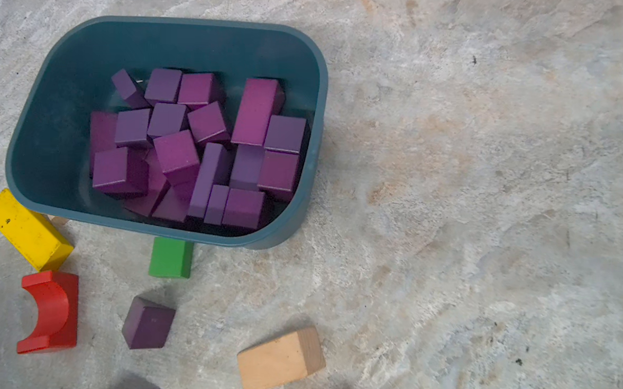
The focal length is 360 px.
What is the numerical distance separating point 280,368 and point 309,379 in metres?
0.03

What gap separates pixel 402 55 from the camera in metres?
0.34

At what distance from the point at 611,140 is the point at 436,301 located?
0.19 metres

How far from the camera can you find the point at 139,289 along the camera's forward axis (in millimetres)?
311

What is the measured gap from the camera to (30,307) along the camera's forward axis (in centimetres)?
32.3

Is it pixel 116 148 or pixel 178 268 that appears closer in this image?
pixel 178 268

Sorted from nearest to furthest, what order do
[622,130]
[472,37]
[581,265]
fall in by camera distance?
[581,265]
[622,130]
[472,37]

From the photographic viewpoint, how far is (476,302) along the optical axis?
0.26m

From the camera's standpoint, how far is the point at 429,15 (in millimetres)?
352

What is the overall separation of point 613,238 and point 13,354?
1.646 feet

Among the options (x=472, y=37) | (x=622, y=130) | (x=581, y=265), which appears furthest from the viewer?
(x=472, y=37)

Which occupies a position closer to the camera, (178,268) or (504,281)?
(504,281)

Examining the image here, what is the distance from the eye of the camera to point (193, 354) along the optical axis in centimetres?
28.3

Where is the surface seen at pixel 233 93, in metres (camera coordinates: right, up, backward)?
(-0.072, 0.086, -0.344)

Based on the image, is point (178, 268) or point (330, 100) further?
point (330, 100)

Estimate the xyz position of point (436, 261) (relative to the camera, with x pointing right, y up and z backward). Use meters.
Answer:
(0.098, -0.050, -0.275)

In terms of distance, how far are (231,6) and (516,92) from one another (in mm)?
296

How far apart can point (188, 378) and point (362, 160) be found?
0.22m

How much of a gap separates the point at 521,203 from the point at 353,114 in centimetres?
15.7

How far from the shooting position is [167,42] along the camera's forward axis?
0.32 metres

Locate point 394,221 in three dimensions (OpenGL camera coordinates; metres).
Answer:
(0.068, -0.022, -0.290)

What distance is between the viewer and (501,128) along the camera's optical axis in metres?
0.30

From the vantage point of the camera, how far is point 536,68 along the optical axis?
0.32 metres
